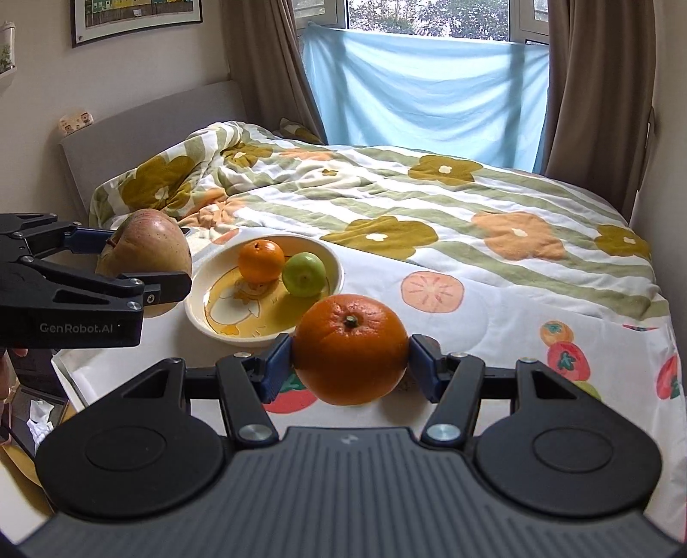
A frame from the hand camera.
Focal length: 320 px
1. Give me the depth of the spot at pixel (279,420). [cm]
26.4 centimetres.
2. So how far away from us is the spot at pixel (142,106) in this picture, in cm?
107.0 centimetres.
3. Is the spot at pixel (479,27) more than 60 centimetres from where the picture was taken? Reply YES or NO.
YES.
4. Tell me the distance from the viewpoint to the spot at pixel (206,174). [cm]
109.3 centimetres.
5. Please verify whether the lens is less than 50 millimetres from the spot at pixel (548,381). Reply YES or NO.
NO.
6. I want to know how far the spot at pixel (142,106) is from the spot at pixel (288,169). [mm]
756 millimetres.
